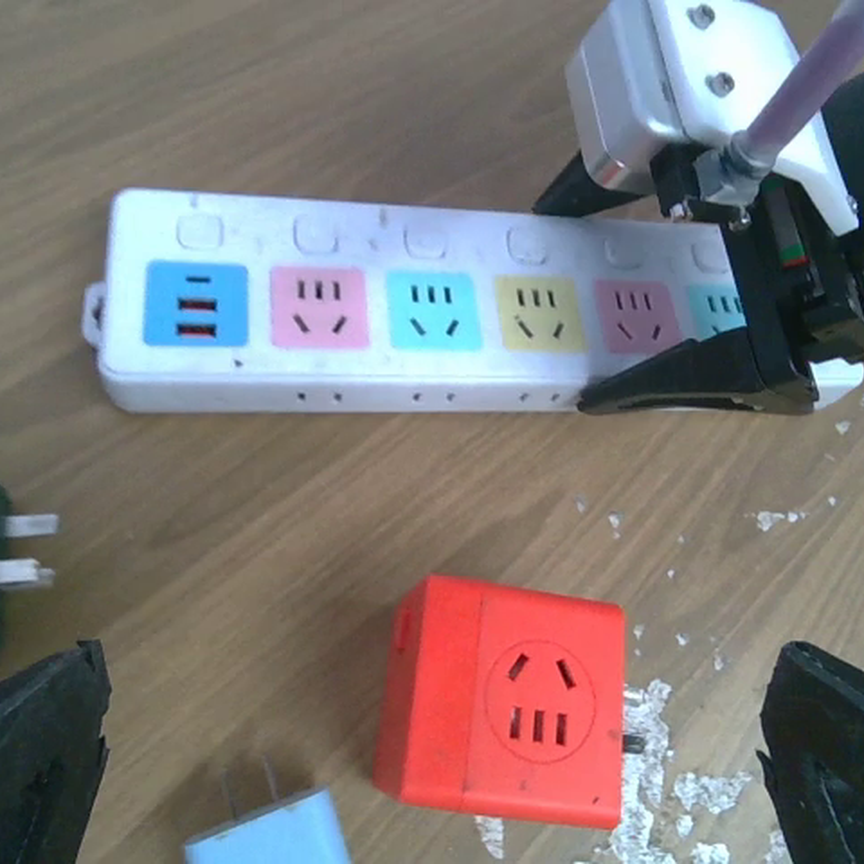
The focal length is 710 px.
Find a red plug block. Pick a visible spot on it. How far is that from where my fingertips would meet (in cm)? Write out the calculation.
Where the fingertips would meet: at (433, 692), depth ≈ 9.5 cm
Red plug block: at (504, 675), depth ≈ 18.8 cm
Ahead = object depth − fingertip depth = 18.8 − 9.5 = 9.3 cm
Right of the fingertips ≈ 2.0 cm
Down from the fingertips ≈ 2.9 cm
Distance = √(ahead² + right² + down²) = √(9.3² + 2.0² + 2.9²) = 9.9 cm
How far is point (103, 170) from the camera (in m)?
0.290
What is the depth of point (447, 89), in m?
0.348
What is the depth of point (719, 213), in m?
0.172
